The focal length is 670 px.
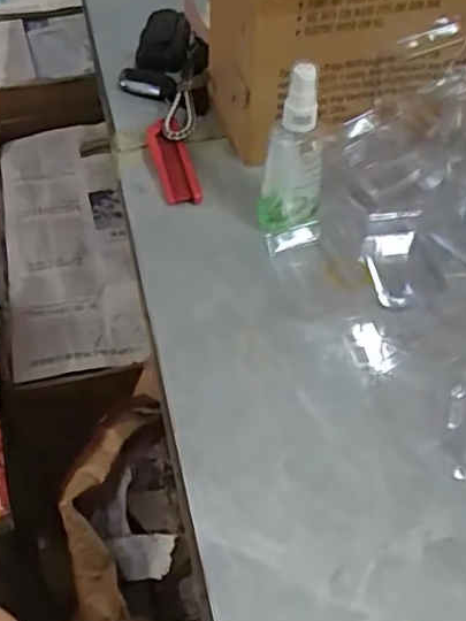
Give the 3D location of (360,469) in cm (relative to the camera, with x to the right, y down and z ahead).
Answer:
(7.1, 8.8, 39.4)

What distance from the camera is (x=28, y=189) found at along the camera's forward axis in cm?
112.1

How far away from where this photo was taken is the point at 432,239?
1.728ft

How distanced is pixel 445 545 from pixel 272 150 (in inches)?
11.15

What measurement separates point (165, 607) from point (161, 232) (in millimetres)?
382

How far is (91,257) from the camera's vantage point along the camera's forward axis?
100.4 cm

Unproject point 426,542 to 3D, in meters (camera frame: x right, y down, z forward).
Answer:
(0.100, 0.119, 0.372)

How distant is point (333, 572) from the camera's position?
35.7cm

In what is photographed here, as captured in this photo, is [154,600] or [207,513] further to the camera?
[154,600]

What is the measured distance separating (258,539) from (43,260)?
717 mm

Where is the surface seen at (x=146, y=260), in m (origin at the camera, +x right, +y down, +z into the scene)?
(-0.065, -0.038, 0.501)

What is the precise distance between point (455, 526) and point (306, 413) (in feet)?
0.319

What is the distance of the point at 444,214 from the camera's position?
0.543m

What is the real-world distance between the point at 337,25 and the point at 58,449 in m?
0.647

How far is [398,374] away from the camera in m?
0.440

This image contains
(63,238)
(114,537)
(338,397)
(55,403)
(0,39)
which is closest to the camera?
(338,397)

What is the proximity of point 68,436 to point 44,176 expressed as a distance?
0.487 m

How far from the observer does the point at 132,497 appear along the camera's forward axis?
0.710 m

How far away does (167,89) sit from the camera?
2.204 ft

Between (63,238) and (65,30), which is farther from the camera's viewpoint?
(65,30)

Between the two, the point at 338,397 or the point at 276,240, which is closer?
the point at 338,397

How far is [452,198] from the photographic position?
0.550 meters

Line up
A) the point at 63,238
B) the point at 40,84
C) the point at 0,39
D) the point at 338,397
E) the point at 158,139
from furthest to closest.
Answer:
the point at 0,39 > the point at 40,84 > the point at 63,238 > the point at 158,139 > the point at 338,397
